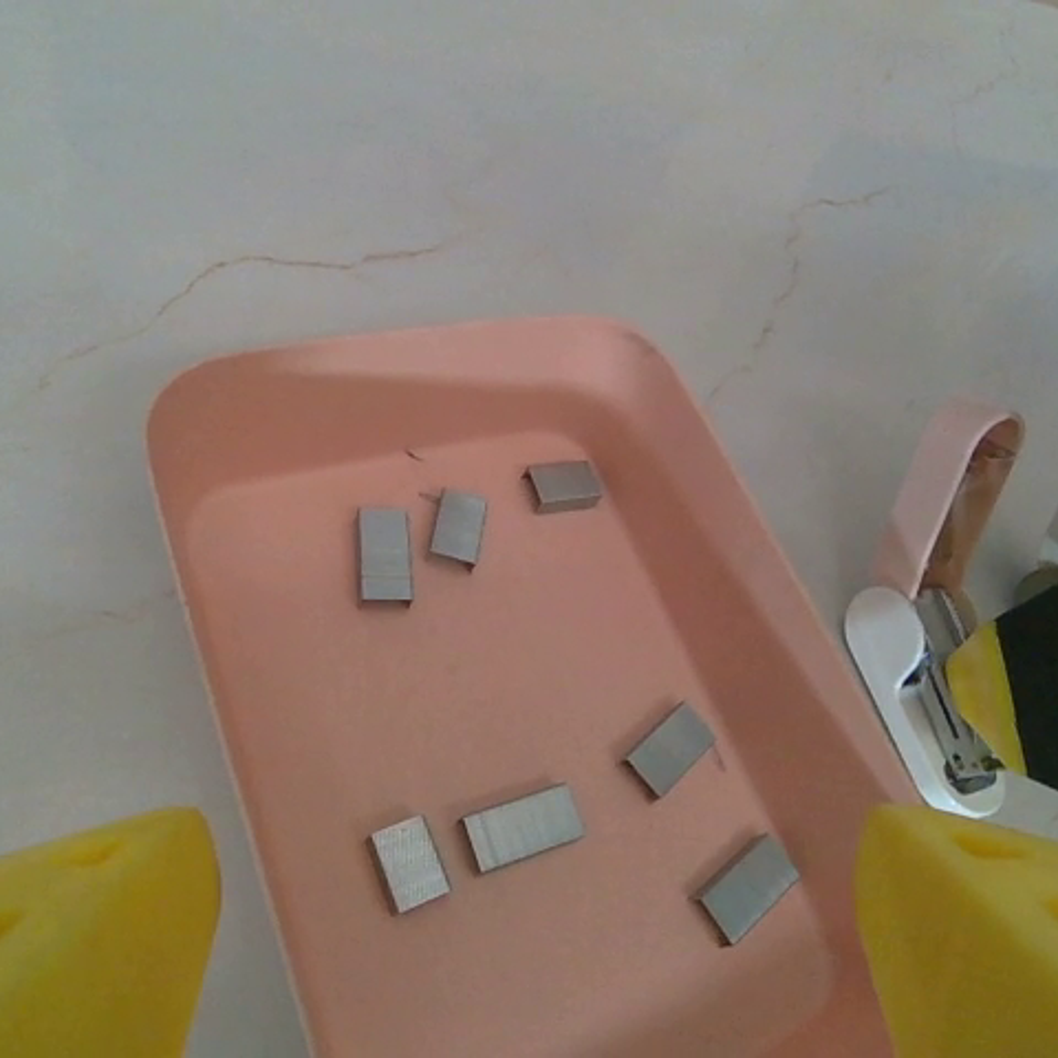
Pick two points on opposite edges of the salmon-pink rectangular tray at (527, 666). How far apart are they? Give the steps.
Actual size ≈ 13.3 cm
Opposite edges: (241, 793), (823, 632)
Size in the image = sqrt((823 - 241)^2 + (793 - 632)^2) = 604 px
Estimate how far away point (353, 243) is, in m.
0.271
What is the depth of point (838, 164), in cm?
38.9
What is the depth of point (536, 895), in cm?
19.0
